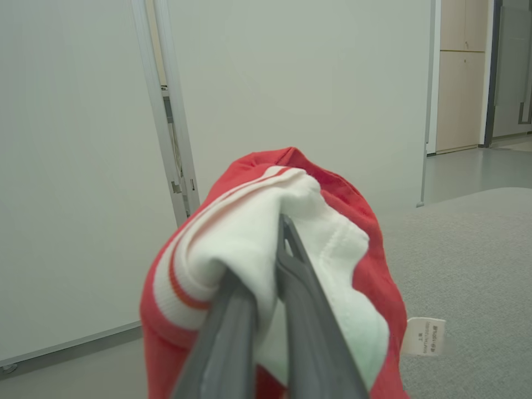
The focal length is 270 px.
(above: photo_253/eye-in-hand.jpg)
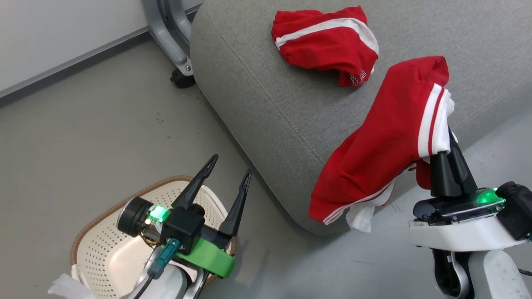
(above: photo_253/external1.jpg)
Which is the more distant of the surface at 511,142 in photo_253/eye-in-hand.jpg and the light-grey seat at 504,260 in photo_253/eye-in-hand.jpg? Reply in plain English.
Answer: The surface at 511,142 in photo_253/eye-in-hand.jpg, I'd say.
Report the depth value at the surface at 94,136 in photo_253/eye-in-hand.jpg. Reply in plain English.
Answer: Somewhere near 28.0 inches.
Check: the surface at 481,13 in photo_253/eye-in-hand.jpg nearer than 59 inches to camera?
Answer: No.
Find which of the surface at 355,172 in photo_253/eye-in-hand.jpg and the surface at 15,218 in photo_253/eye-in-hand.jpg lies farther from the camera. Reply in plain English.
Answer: The surface at 355,172 in photo_253/eye-in-hand.jpg is the more distant one.
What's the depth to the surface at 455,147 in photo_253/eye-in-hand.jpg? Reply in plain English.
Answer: 132.5 inches, roughly.
